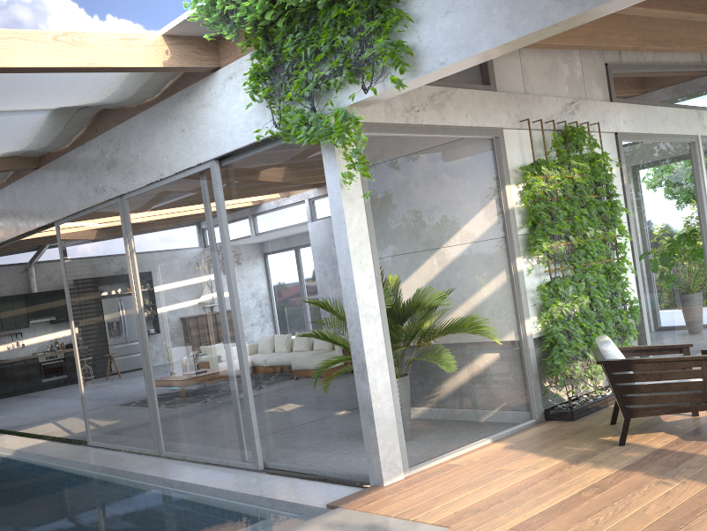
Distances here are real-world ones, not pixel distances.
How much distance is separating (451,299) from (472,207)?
850 mm

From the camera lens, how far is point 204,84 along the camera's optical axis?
6.80m

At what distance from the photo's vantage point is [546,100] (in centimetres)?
746

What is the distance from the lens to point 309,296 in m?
6.17

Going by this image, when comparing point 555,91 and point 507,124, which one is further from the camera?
point 555,91

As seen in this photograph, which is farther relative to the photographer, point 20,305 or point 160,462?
point 20,305

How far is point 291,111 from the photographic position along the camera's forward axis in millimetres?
5772

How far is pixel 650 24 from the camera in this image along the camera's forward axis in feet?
26.1

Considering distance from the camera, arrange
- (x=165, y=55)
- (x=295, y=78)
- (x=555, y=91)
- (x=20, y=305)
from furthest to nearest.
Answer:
(x=20, y=305) > (x=555, y=91) > (x=165, y=55) > (x=295, y=78)

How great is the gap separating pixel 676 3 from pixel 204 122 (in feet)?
13.5

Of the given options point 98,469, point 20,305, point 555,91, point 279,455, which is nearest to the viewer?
point 279,455

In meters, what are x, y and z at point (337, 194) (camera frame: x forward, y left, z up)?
(5.66, 0.12, 0.51)

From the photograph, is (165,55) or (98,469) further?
(98,469)

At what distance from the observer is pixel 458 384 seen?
6304 millimetres

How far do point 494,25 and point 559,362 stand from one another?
3.40 metres

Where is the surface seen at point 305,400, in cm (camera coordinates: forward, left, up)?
(634, 39, -110)

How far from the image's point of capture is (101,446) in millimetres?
9234

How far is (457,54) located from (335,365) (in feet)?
8.33

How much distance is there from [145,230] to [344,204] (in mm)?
3030

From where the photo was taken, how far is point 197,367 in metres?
7.42

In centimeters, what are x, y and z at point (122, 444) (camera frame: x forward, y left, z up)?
(883, 259, -201)

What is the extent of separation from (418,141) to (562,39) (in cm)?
174

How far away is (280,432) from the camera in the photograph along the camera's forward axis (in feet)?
21.8
